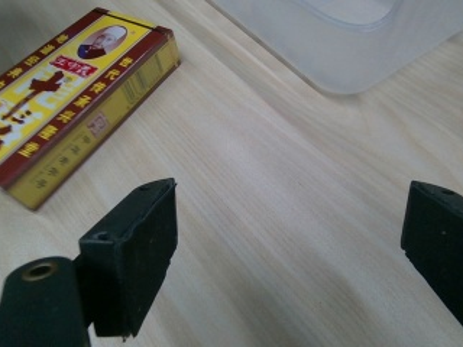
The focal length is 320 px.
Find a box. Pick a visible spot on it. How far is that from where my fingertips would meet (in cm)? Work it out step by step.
Where the fingertips would meet: pixel (283, 191), depth: about 11.2 cm
Box: pixel (34, 123), depth: about 14.5 cm
Ahead = object depth - fingertip depth = 14.5 - 11.2 = 3.3 cm
Right of the fingertips: about -11.3 cm
Down from the fingertips: about -3.0 cm
Distance = sqrt(ahead^2 + right^2 + down^2) = sqrt(3.3^2 + (-11.3)^2 + (-3.0)^2) = 12.1 cm
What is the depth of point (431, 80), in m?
0.192
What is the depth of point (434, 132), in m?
0.171
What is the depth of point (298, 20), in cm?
16.1
